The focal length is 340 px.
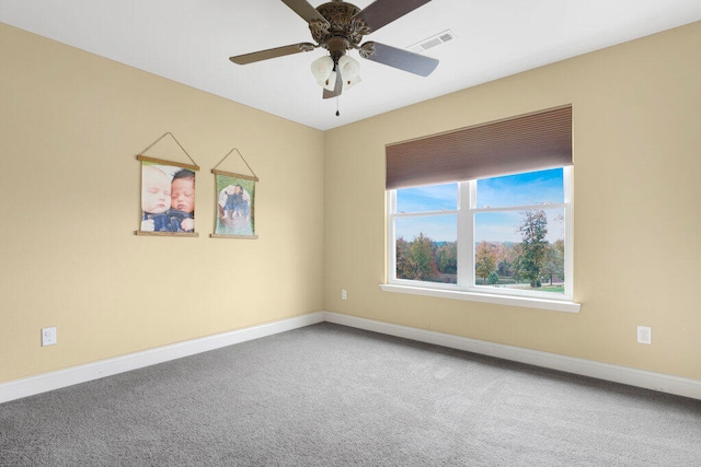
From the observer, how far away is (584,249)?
2.75 metres

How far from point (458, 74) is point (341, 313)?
304 centimetres

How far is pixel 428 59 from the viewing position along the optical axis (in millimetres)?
2080

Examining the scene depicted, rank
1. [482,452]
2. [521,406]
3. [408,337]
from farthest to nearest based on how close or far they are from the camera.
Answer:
[408,337]
[521,406]
[482,452]

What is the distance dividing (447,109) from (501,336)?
2308 millimetres

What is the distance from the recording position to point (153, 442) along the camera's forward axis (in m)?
1.84

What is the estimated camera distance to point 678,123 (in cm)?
239

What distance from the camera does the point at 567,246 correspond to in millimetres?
2885

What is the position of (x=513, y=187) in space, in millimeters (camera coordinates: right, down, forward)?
(1555, -440, 3240)

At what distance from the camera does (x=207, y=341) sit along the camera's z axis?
3.37 m

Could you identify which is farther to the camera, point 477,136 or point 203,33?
point 477,136

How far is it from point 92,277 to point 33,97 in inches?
53.8

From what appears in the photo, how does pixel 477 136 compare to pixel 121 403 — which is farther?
pixel 477 136

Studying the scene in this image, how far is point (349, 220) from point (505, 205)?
6.13 ft

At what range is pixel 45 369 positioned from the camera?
2.46m

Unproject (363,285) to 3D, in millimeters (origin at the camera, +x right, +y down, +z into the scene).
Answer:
(157, 655, 4223)

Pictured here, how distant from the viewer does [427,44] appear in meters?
2.59

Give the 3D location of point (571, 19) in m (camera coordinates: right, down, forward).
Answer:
(1.49, -1.45, 2.29)

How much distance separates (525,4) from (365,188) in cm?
243

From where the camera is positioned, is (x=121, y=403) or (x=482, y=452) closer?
(x=482, y=452)

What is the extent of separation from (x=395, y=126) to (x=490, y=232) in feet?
5.27

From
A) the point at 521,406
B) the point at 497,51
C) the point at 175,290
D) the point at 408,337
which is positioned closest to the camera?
the point at 521,406

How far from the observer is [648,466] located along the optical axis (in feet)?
5.45
